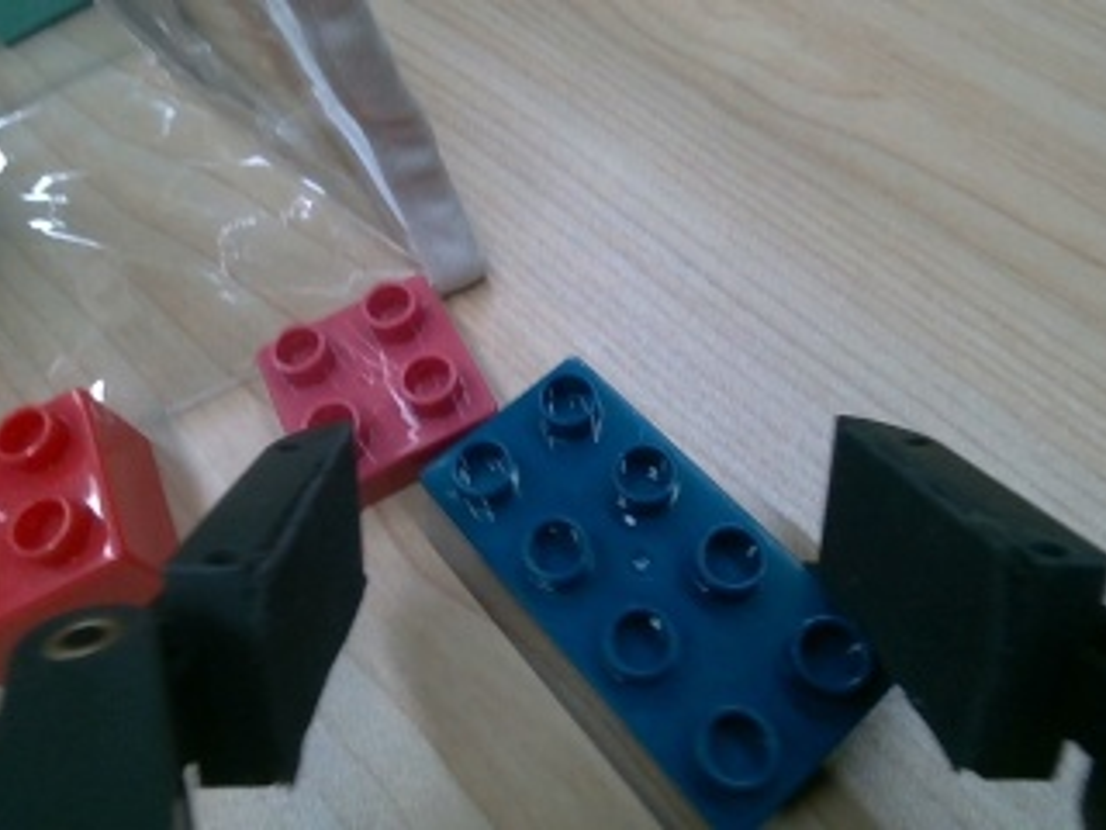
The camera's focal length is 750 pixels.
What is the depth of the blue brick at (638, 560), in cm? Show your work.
True span: about 6.1 cm
Edge pixels: (507, 409), (817, 766)
Span in the image = sqrt((817 - 507)^2 + (766 - 409)^2) = 473 px
Depth = focal length * true span / span in the image = 750 * 6.1 / 473 = 9.7 cm
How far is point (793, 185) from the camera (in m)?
0.14
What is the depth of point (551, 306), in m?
0.14
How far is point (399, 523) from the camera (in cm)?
11.8
